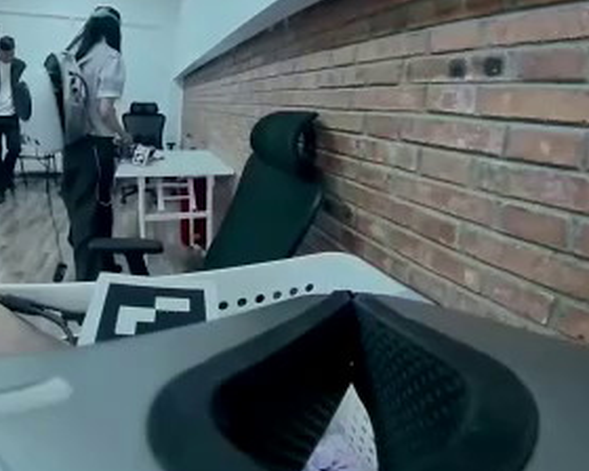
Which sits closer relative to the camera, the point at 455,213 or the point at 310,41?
the point at 455,213

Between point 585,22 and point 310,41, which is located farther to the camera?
point 310,41

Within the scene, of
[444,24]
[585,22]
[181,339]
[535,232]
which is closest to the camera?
[181,339]

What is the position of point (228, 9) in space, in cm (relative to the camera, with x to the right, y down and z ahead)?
(-34.8, -100.4, 122.2)

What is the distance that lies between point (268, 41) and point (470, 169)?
3.497 feet

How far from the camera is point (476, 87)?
411 millimetres

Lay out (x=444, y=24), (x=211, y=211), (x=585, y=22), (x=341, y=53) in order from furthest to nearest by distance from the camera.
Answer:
(x=211, y=211)
(x=341, y=53)
(x=444, y=24)
(x=585, y=22)

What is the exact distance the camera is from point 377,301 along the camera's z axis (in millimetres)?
106

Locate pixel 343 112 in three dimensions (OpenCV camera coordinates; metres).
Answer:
(0.120, -0.306, 0.751)

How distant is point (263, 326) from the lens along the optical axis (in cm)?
9.5

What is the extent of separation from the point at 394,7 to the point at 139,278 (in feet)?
2.16

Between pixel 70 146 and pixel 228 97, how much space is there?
2.965ft

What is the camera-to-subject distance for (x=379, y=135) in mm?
643

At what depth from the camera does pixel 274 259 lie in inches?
30.38

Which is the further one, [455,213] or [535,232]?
[455,213]

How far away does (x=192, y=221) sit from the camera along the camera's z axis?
1945 mm

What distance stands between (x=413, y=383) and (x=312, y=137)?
0.86 m

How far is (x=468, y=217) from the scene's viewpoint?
1.585 feet

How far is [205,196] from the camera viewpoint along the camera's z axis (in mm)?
1828

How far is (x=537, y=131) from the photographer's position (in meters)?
0.34

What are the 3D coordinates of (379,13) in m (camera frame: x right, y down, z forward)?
(0.178, -0.482, 0.564)

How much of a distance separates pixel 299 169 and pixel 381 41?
371 mm

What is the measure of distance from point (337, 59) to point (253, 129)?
364 mm
